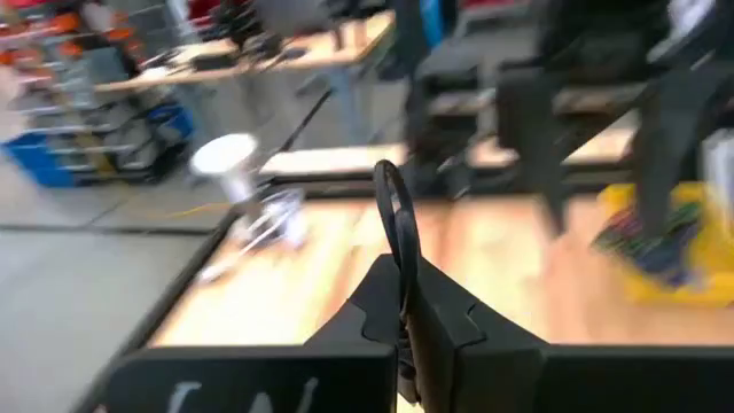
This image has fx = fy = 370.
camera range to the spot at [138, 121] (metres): 2.7
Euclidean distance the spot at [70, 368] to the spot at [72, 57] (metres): 1.8
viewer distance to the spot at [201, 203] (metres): 2.5
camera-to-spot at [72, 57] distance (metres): 2.2
